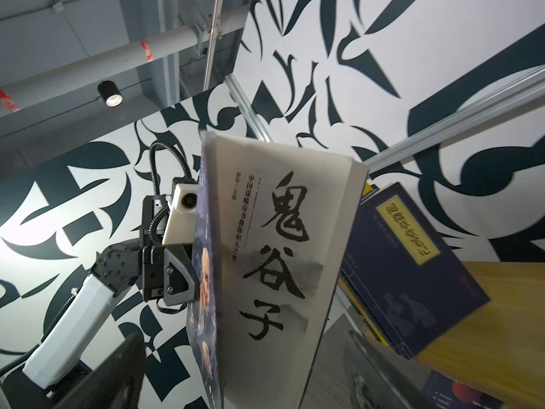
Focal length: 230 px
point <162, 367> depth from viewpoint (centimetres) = 67.4
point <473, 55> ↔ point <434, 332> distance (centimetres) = 38.6
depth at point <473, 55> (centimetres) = 39.6
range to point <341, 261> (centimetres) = 9.8
